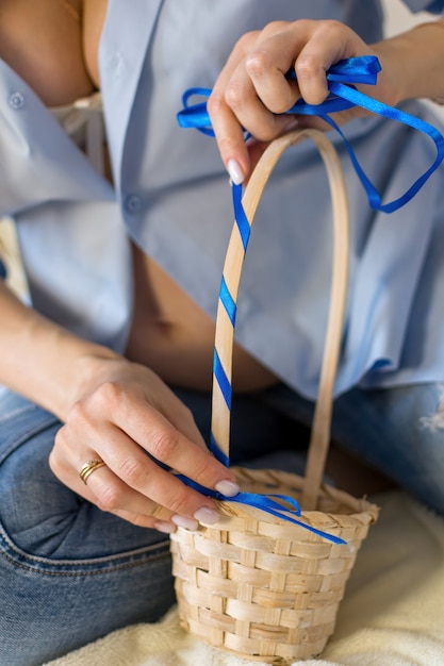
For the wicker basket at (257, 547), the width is eleven centimetres.
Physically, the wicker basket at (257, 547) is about thirty centimetres in length.
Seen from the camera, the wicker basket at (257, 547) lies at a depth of sixty centimetres.
